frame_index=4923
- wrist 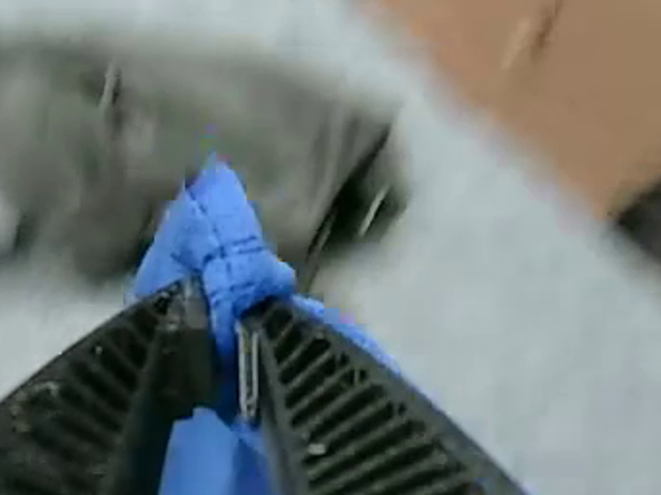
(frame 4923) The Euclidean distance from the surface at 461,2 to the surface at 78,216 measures nine hundred forty-five millimetres.
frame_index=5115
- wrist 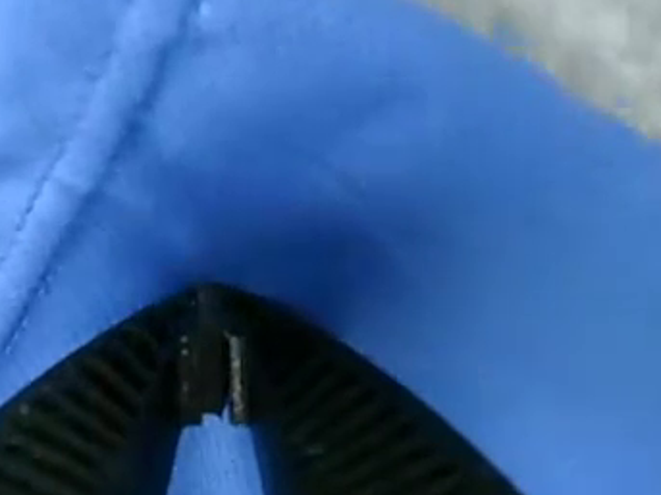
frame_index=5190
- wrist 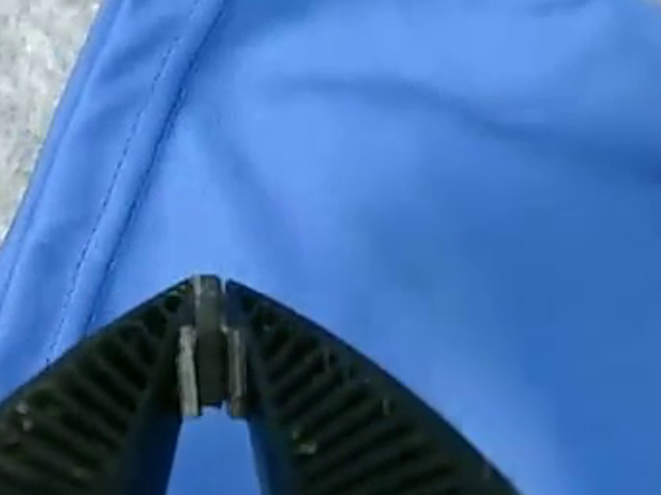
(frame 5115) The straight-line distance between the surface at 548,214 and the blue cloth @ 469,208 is eleven millimetres.
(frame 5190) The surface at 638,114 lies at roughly one hundred eighty-three millimetres from the camera.
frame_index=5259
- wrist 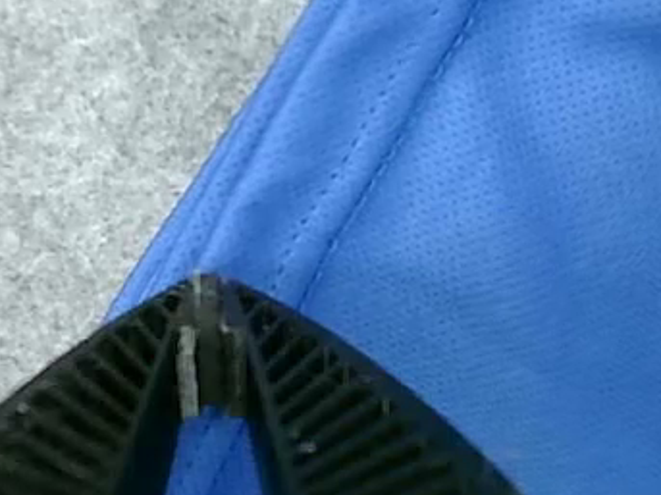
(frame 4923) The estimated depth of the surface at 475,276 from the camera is five hundred forty-nine millimetres.
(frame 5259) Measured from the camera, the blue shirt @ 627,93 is one hundred twenty-eight millimetres away.
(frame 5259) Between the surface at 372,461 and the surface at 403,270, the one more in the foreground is the surface at 372,461.
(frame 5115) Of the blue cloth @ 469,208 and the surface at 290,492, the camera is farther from the blue cloth @ 469,208.
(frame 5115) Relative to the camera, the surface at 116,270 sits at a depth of one hundred twenty-six millimetres.
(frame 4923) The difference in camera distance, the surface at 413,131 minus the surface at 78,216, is one hundred forty millimetres.
